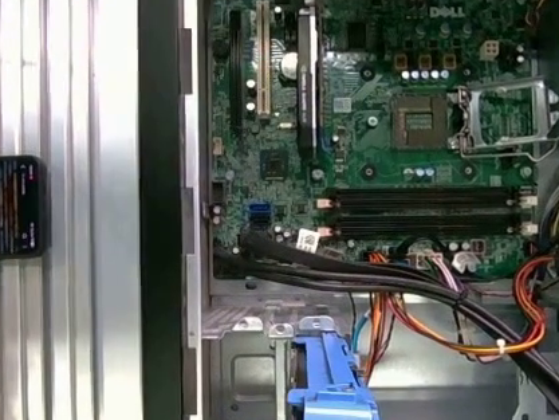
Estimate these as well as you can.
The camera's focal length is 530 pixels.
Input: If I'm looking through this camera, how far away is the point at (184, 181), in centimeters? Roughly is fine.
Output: Roughly 25 centimeters from the viewpoint.
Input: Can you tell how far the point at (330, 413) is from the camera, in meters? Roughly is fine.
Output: Close to 0.13 meters.
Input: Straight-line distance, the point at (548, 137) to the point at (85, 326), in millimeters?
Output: approx 381 millimeters
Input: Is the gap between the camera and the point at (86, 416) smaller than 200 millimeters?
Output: No
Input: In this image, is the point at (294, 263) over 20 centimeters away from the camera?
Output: Yes
